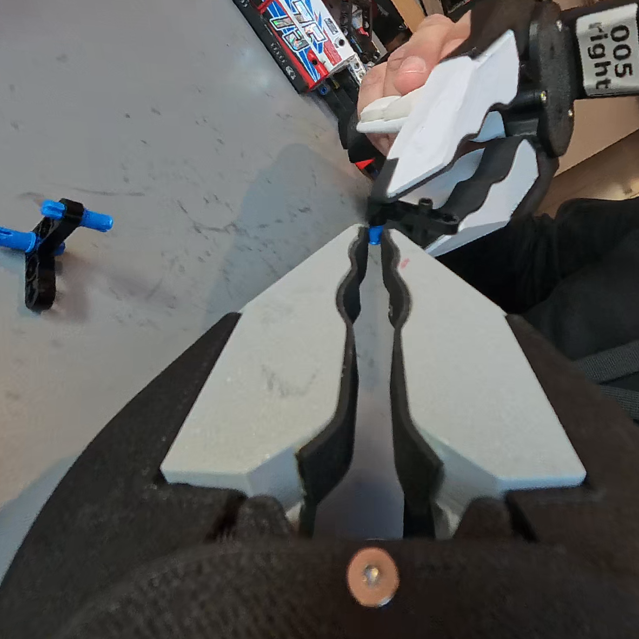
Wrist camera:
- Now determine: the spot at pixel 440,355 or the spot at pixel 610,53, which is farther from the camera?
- the spot at pixel 610,53
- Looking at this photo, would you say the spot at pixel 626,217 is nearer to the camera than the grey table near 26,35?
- no
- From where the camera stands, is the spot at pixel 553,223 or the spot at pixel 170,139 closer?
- the spot at pixel 170,139
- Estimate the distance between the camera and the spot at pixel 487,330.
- 8.7 cm
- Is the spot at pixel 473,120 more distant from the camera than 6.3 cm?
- yes
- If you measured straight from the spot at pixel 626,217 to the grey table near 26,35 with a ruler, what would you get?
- 41.9 cm
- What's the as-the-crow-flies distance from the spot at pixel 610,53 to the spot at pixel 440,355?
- 20.3 cm
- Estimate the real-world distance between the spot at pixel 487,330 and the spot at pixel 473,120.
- 9.9 cm
